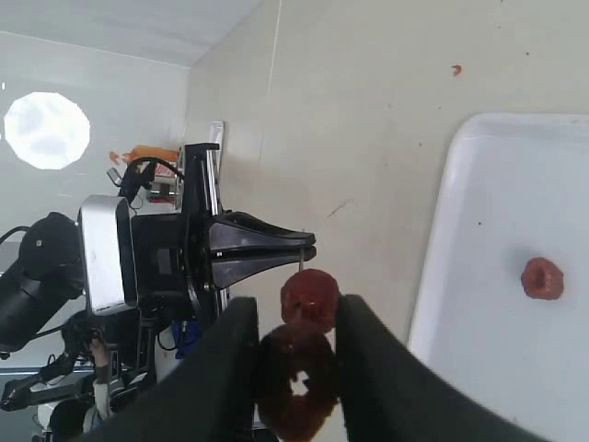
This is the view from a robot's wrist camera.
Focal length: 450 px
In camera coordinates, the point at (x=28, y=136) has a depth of 170.5 centimeters.
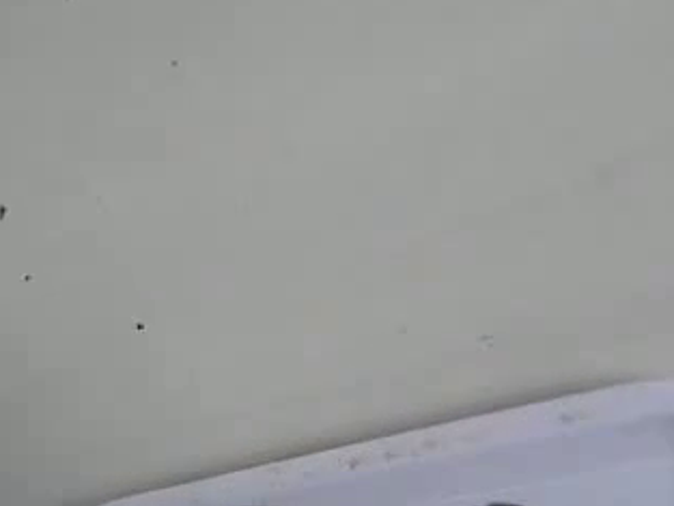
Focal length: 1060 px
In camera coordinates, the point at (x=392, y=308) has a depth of 24.1 centimeters.
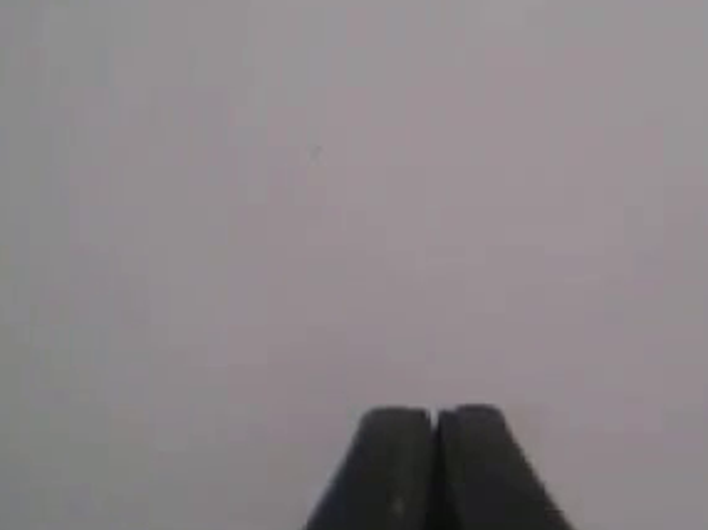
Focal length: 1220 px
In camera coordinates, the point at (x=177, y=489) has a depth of 35.4 centimeters.
